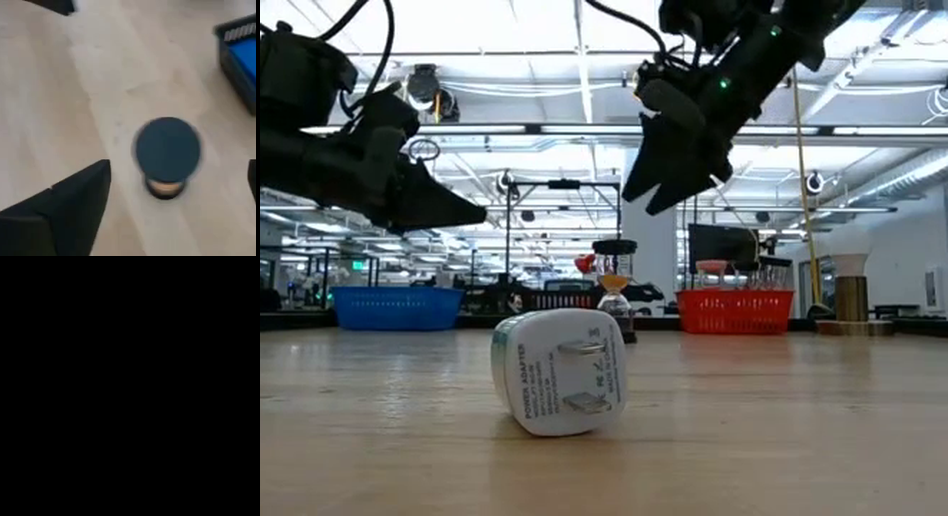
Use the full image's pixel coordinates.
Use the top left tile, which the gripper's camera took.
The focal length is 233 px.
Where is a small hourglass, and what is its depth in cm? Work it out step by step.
Pixel: (168, 156)
Edges: (140, 167), (201, 146)
Span in the image = sqrt((201 - 140)**2 + (167 - 146)**2) = 65 px
True span ~ 4.1 cm
Distance = focal length * true span / span in the image = 233 * 4.1 / 65 = 14.7 cm
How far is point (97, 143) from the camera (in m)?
0.253
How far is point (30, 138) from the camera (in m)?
0.256
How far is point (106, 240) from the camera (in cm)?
21.7
